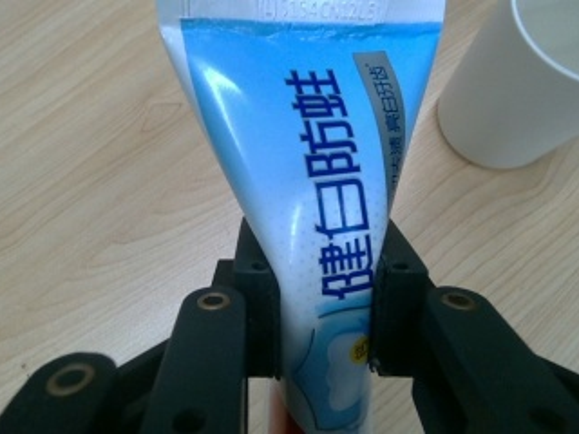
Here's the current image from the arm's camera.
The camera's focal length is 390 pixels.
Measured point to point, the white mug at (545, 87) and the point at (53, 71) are 29.0cm apart.
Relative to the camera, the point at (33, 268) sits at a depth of 23.2cm.
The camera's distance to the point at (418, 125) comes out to 25.0cm.
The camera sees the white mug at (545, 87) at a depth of 16.2cm.
